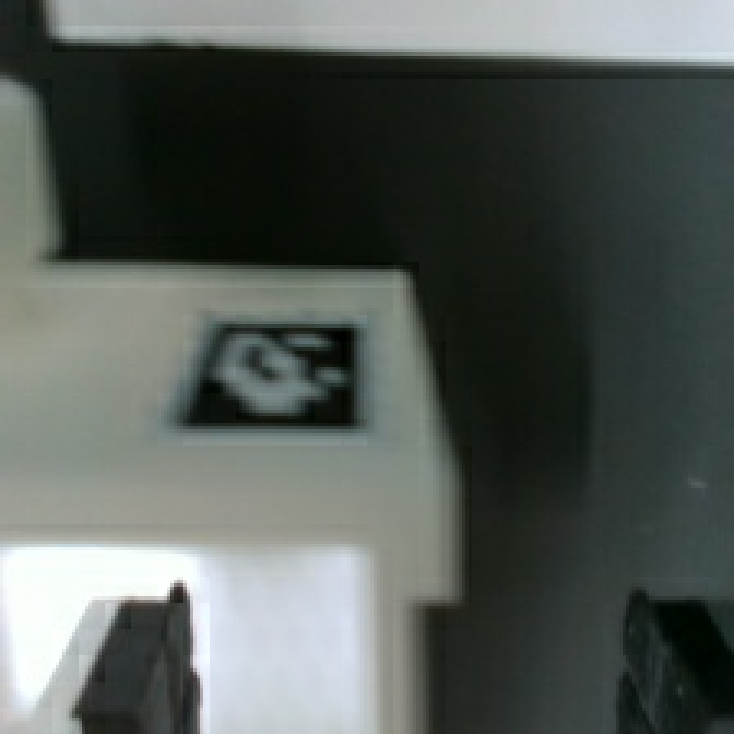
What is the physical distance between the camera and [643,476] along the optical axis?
9.7 cm

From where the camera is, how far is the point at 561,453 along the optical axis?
0.10 m

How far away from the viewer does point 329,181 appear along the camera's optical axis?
0.284 feet

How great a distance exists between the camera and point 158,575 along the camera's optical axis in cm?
9.8

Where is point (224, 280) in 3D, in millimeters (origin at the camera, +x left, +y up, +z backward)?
(25, 8, -87)

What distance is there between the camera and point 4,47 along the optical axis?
0.269 ft

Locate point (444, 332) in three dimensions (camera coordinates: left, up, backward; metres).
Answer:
(-0.013, 0.003, -0.092)

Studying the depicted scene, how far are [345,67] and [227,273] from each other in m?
0.03

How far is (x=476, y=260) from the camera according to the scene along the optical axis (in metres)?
0.09

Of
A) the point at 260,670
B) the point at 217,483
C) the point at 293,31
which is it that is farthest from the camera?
the point at 260,670

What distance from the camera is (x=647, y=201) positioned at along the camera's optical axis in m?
0.09

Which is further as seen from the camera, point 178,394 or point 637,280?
point 637,280

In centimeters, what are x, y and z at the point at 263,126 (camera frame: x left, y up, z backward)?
(1.8, 2.2, -8.5)

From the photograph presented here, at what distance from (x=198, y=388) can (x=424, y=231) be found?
0.139 feet

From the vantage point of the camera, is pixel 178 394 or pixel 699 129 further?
pixel 699 129

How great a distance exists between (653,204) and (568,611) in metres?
0.05

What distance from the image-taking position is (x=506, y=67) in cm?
8.3

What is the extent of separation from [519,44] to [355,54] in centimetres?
2.6

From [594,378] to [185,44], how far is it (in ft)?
0.25

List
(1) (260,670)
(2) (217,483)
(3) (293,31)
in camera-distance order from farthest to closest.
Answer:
(1) (260,670)
(3) (293,31)
(2) (217,483)

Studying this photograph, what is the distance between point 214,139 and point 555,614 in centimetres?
8.1

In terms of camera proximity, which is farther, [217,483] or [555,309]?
[555,309]

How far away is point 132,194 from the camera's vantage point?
8.7cm
